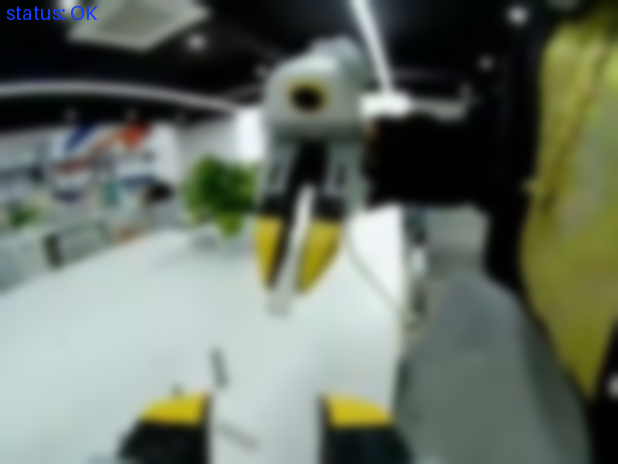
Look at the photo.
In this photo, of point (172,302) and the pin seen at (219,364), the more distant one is point (172,302).
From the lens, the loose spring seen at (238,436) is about 25 centimetres away.
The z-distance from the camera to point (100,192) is 349 centimetres.
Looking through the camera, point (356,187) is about 20 centimetres away.
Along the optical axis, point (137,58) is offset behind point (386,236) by 184 centimetres.
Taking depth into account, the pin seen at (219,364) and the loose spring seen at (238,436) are 10 centimetres apart.
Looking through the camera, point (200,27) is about 267 centimetres away.
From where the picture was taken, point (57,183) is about 361 centimetres away.
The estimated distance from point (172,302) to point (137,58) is 409 centimetres.
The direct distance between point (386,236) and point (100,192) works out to 423 centimetres.
